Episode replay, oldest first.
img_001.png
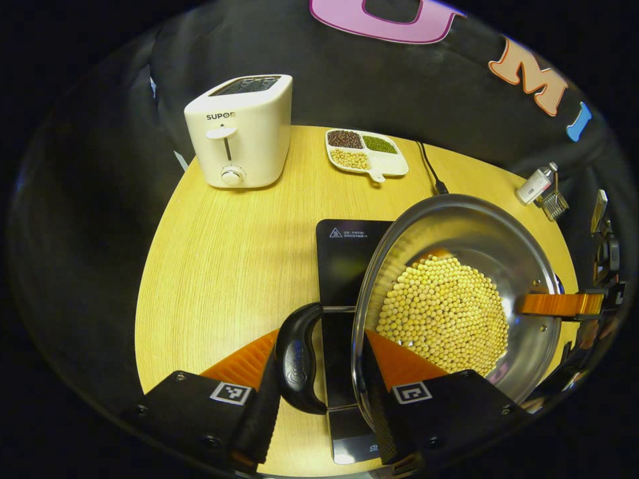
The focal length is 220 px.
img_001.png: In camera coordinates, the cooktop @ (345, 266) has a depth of 7.5 inches.
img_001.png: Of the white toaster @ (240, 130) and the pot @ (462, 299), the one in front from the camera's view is the pot.
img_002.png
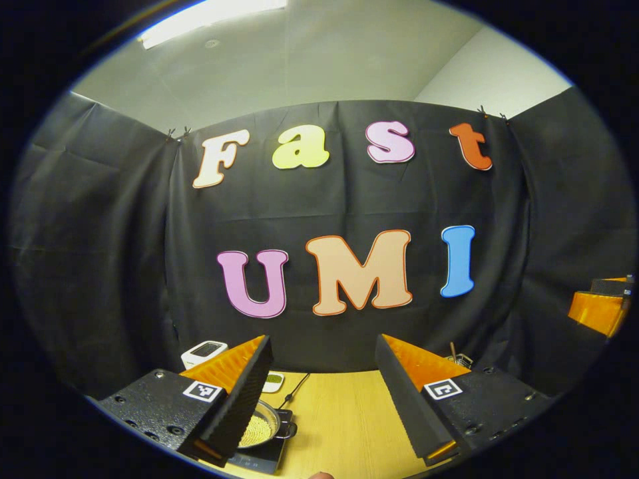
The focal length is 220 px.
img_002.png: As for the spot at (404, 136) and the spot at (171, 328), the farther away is the spot at (171, 328).
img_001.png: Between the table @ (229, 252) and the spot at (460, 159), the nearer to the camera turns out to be the table @ (229, 252).
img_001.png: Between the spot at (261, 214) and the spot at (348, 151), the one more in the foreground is the spot at (261, 214).
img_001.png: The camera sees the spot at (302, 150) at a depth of 14.7 inches.
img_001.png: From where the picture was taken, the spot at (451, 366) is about 5.6 inches away.
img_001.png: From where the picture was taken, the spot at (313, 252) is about 10.2 inches away.
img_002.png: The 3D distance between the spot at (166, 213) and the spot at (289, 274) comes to 28.3 inches.
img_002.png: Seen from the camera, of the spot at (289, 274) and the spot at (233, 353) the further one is the spot at (289, 274).
